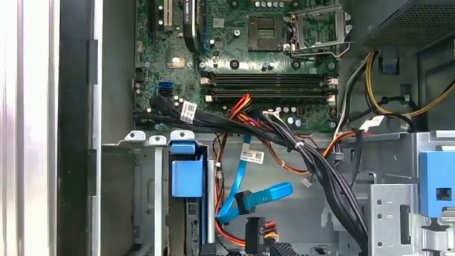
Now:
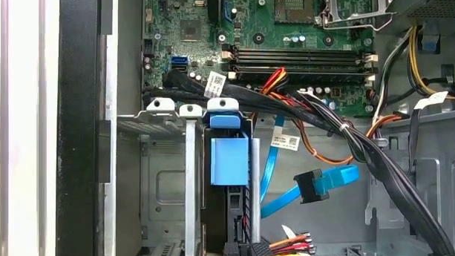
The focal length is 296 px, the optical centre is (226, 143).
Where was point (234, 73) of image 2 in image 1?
[210, 97]
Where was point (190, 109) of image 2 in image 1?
[157, 139]
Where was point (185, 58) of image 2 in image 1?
[171, 83]
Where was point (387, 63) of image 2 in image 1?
[348, 85]
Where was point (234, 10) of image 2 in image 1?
[212, 41]
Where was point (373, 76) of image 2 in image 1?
[333, 98]
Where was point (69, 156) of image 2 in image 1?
[65, 177]
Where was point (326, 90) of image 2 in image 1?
[293, 109]
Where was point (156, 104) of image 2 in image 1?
[132, 136]
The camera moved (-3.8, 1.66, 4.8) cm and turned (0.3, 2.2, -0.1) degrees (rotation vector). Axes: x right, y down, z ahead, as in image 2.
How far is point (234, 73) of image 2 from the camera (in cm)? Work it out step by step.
Match in image 1: (210, 97)
Lens distortion: small
With the camera's turn undone = (210, 97) rotated by (-0.3, -2.2, 0.1) degrees = (199, 98)
Parallax in x = 199 − 234 = -35 px
Pixels from centre = 199 − 226 = -27 px
Depth = (focal length × move right − pixels from centre × move ahead) / parallax = (296 × (-3.8) − (-27) × 4.8) / (-35) = (-1124.8 − (-129.6)) / (-35) = -995.2 / (-35) = 28.4 cm
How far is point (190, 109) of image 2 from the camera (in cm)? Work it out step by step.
Match in image 1: (157, 139)
Lens distortion: small
With the camera's turn undone = (157, 139) rotated by (-0.3, -2.2, 0.1) degrees = (145, 140)
Parallax in x = 145 − 190 = -45 px
Pixels from centre = 145 − 226 = -81 px
Depth = (focal length × move right − pixels from centre × move ahead) / parallax = (296 × (-3.8) − (-81) × 4.8) / (-45) = (-1124.8 − (-388.8)) / (-45) = -736 / (-45) = 16.4 cm
